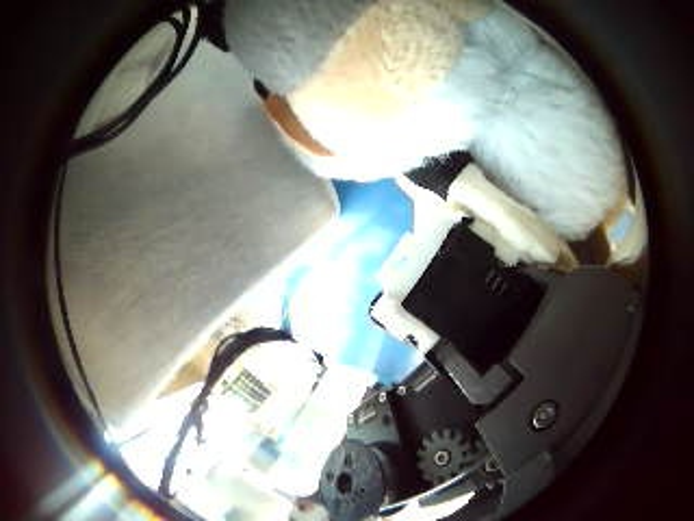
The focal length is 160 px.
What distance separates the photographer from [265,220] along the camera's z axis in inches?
2.53

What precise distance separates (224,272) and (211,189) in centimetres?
3.0

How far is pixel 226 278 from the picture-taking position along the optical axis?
5.0cm

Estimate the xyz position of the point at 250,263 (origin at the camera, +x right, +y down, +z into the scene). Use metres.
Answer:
(-0.037, 0.003, 0.058)

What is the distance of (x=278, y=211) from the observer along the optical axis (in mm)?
70

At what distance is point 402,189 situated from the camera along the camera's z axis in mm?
84

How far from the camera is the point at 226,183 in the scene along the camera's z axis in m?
0.050

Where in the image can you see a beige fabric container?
(174, 250)

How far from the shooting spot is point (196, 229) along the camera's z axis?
0.135 ft

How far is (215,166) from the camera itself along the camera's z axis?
0.046 meters

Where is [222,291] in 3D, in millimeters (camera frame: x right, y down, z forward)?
(-43, 12, 48)

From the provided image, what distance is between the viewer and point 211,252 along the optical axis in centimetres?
4.6
